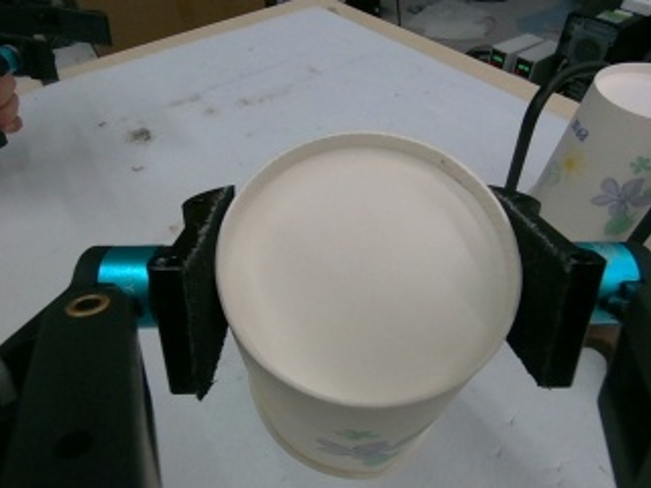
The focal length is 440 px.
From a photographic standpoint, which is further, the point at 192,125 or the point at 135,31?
the point at 135,31

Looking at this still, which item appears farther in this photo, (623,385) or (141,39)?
(141,39)

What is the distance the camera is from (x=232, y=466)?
0.724ft

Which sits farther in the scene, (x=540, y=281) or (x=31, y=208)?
(x=31, y=208)

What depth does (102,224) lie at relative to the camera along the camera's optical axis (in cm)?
34.6

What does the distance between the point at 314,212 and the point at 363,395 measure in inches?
1.40

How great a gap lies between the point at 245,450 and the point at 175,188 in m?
0.229

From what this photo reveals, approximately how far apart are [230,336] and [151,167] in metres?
0.199

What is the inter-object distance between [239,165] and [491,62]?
1706 mm

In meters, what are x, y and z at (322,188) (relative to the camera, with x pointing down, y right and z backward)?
(-0.011, -0.001, -0.090)

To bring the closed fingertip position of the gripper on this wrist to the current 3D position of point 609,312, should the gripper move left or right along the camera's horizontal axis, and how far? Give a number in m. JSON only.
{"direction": "right", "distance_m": 0.043}

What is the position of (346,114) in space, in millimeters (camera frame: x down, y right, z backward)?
(-130, 21, -446)

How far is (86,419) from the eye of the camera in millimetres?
49

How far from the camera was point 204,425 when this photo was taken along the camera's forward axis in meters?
0.235

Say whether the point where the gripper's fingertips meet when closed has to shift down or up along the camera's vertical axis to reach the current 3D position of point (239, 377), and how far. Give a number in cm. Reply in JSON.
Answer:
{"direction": "down", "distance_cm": 7.0}

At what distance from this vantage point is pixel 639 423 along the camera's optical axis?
0.066 metres

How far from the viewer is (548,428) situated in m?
0.229

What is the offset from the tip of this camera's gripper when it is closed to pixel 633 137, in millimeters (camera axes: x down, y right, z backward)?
(-53, 126, -79)

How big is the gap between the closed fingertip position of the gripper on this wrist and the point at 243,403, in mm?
163

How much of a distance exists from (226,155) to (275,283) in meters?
0.342

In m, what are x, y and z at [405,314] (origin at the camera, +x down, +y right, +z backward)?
(0.013, 0.014, -0.079)

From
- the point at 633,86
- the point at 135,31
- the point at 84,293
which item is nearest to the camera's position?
the point at 84,293

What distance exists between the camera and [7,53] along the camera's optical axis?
0.872ft

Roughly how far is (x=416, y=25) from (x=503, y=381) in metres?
2.450

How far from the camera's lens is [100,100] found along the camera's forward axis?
0.481 metres

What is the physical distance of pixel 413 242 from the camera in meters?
0.085

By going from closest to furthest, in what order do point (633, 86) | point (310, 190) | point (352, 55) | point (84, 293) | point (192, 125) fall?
point (84, 293) → point (310, 190) → point (633, 86) → point (192, 125) → point (352, 55)
